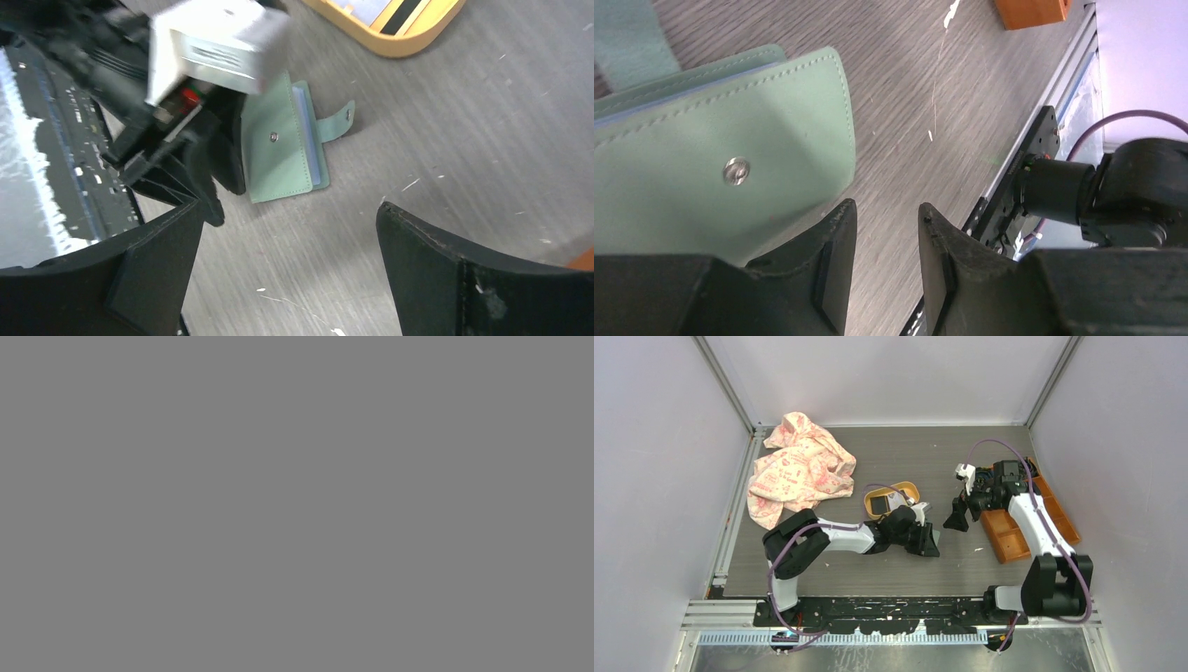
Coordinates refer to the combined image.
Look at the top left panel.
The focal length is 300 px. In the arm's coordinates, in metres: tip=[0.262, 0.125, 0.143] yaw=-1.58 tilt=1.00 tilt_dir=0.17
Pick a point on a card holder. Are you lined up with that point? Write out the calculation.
Card holder: pixel (277, 150)
Where the gripper would land if it went straight down: (329, 205)
Offset right in the image ≈ -0.037 m
Offset up in the image ≈ 0.047 m
Image right, in the arm's axes = (cos(yaw), sin(yaw)) = (cos(-1.58), sin(-1.58)) = (-0.009, -1.000)
Image up, in the arm's axes = (-sin(yaw), cos(yaw)) = (1.000, -0.009)
Move = offset right × image right + offset up × image up = -0.037 × (-0.009, -1.000) + 0.047 × (1.000, -0.009) = (0.047, 0.037) m
New position = tip + move = (0.262, 0.125) + (0.047, 0.037) = (0.309, 0.162) m
Distance to move = √(0.047² + 0.037²) = 0.060 m
Lined up (within 0.02 m)? 0.060 ≥ 0.02, so no
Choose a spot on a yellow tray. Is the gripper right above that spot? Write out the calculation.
Yellow tray: pixel (403, 51)
Where the gripper would land if it went straight down: (329, 205)
Offset right in the image ≈ 0.068 m
Offset up in the image ≈ 0.125 m
Image right, in the arm's axes = (cos(yaw), sin(yaw)) = (cos(-1.58), sin(-1.58)) = (-0.009, -1.000)
Image up, in the arm's axes = (-sin(yaw), cos(yaw)) = (1.000, -0.009)
Move = offset right × image right + offset up × image up = 0.068 × (-0.009, -1.000) + 0.125 × (1.000, -0.009) = (0.124, -0.069) m
New position = tip + move = (0.262, 0.125) + (0.124, -0.069) = (0.386, 0.056) m
Distance to move = √(0.124² + (-0.069)²) = 0.142 m
Lined up (within 0.02 m)? 0.142 ≥ 0.02, so no
